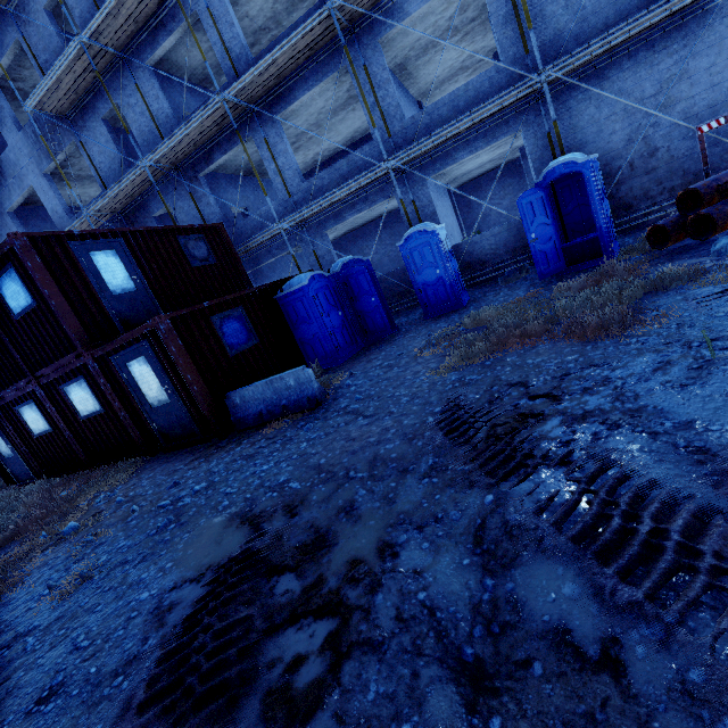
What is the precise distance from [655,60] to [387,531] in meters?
12.6

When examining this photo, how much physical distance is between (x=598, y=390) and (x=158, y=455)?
8.43 metres

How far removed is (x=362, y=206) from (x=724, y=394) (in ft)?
37.9

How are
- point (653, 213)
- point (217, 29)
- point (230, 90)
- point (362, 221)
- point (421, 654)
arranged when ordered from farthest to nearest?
point (362, 221) > point (217, 29) > point (230, 90) > point (653, 213) > point (421, 654)

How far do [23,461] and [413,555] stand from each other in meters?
13.1

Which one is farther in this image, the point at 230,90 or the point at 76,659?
the point at 230,90

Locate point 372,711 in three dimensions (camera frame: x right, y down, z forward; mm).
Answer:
(44, 1804, 1890)

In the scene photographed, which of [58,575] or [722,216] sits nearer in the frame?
[58,575]

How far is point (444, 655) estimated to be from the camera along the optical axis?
2.02 m

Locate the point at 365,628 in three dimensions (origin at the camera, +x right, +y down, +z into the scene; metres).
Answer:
(0.01, 1.67, 2.29)

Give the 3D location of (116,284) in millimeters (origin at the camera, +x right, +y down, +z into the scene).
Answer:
(-5868, -1875, 8633)

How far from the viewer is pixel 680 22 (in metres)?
8.31

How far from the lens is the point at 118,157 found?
15.1 meters

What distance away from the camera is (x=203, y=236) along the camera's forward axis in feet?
37.4

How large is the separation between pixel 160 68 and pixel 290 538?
18.9 m

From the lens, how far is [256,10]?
44.9 ft

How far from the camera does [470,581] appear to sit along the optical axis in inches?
91.6

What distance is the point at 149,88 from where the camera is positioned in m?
13.5

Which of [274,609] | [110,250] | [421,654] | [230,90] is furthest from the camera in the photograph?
[230,90]

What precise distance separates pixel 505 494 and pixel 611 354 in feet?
7.90

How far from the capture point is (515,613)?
6.73 ft

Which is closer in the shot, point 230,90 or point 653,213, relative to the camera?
point 653,213

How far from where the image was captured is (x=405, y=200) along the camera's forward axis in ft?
39.2
